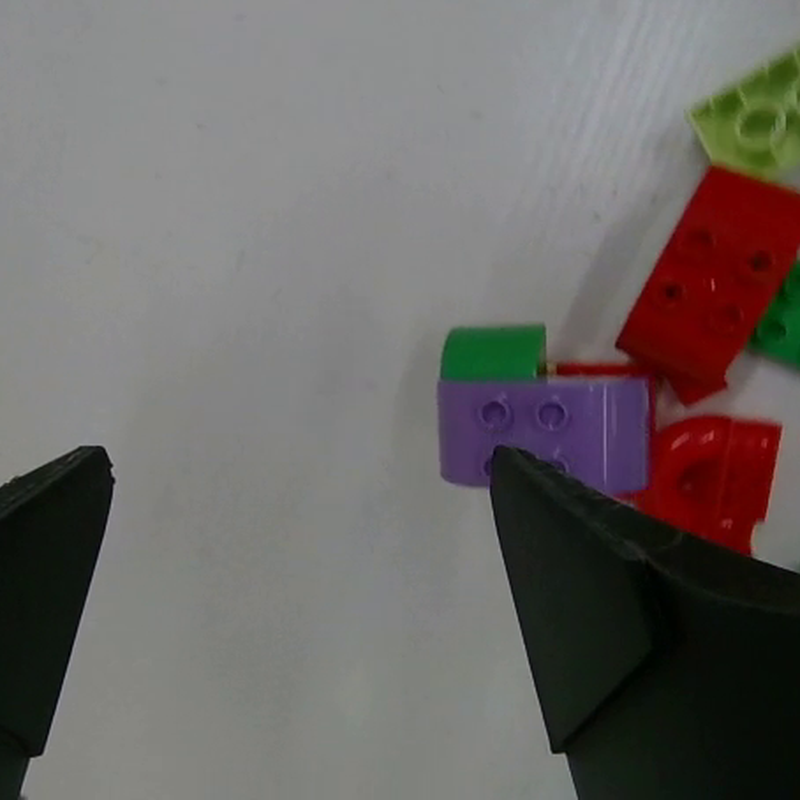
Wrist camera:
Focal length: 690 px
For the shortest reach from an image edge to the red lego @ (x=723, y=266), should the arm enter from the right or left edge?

right

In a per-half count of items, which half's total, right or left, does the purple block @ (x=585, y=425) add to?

right

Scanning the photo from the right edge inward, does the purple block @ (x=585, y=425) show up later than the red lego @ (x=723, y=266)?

yes

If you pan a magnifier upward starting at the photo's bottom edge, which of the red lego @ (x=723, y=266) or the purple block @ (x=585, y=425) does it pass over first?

the purple block

